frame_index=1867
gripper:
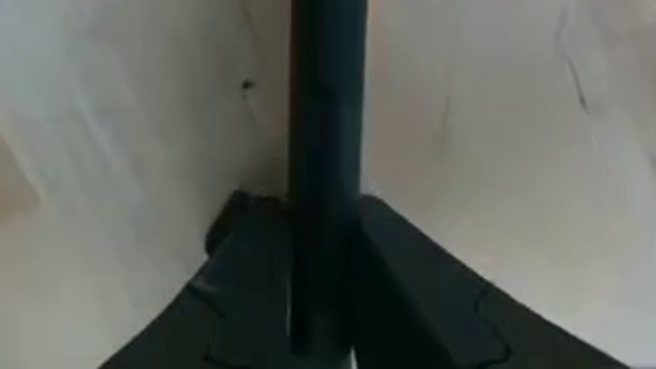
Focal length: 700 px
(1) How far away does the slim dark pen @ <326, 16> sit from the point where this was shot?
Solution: Around 80 mm
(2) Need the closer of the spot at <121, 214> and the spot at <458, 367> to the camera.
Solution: The spot at <458, 367>
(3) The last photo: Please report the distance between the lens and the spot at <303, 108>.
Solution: Around 83 mm
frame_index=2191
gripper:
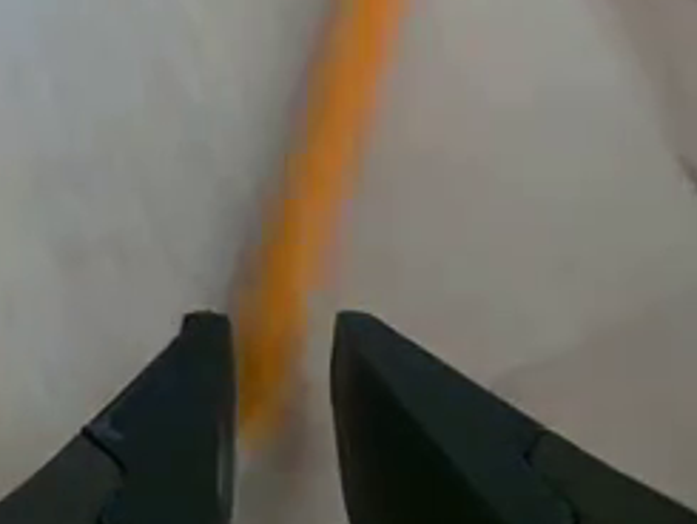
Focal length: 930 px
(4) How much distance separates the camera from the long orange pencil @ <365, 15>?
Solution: Around 123 mm
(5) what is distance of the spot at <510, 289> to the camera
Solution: Around 121 mm
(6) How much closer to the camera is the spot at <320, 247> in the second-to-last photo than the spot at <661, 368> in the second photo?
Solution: 33 mm
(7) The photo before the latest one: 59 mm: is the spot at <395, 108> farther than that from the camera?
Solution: Yes
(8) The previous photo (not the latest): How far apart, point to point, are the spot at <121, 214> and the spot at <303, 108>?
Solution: Around 33 mm
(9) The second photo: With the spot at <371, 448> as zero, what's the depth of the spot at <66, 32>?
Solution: Around 30 mm
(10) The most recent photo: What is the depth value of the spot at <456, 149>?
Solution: Around 123 mm
